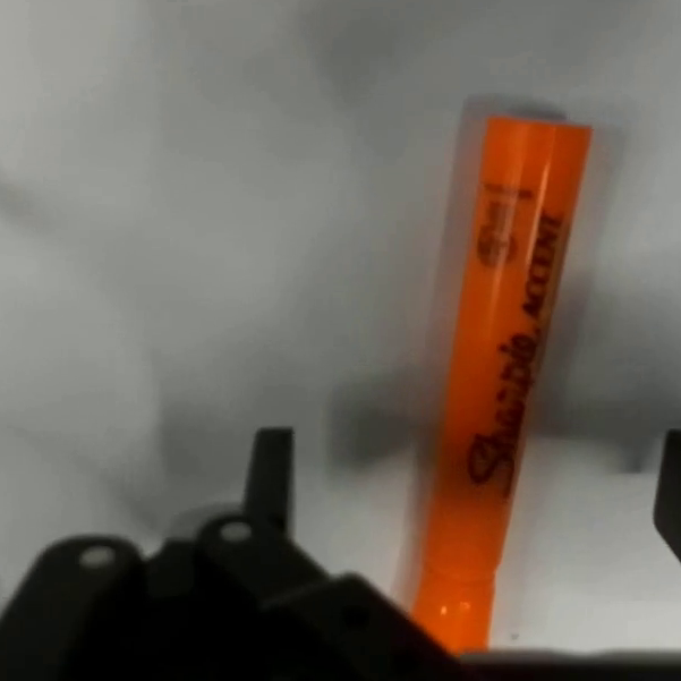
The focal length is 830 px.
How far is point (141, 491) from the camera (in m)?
0.183
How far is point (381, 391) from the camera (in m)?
0.175
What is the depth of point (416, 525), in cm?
18.5
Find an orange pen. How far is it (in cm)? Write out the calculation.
Pixel: (534, 151)
Endpoints: (448, 377), (531, 391)
Span in the image = √((531 − 448)² + (391 − 377)²) = 84 px
Actual span ≈ 1.6 cm
Depth = focal length × actual span ÷ span in the image = 830 × 1.6 ÷ 84 = 15.8 cm
